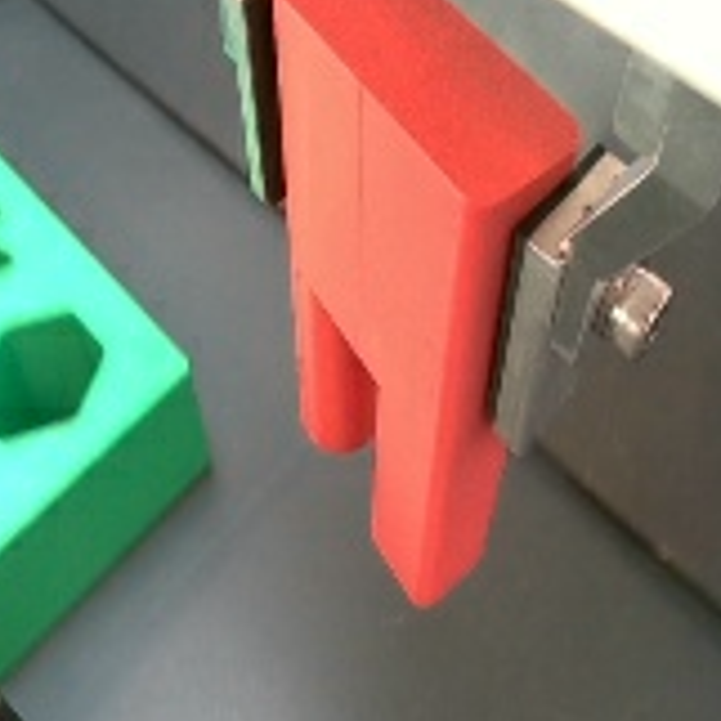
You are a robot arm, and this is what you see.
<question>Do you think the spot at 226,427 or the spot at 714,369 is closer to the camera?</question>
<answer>The spot at 714,369</answer>
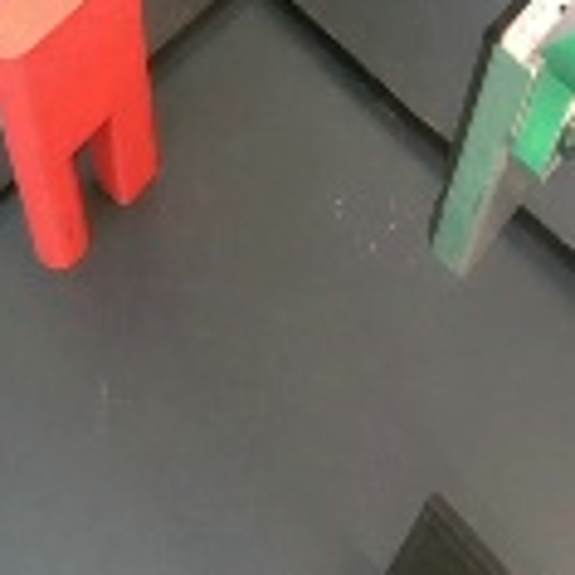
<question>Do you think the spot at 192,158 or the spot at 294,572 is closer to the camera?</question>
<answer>The spot at 294,572</answer>
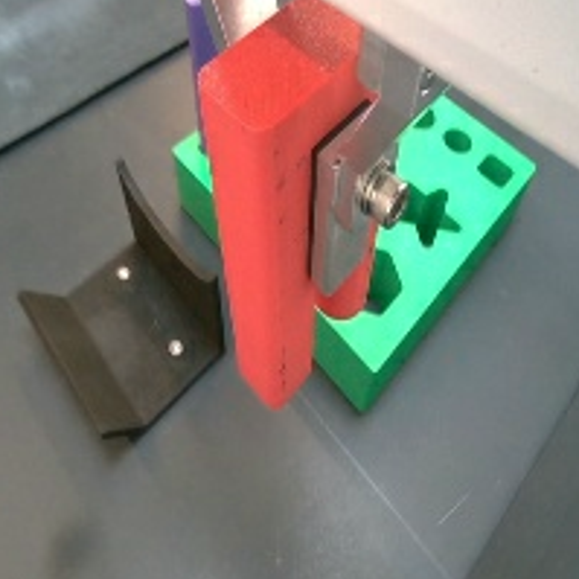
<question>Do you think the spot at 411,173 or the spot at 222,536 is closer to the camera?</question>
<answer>The spot at 222,536</answer>
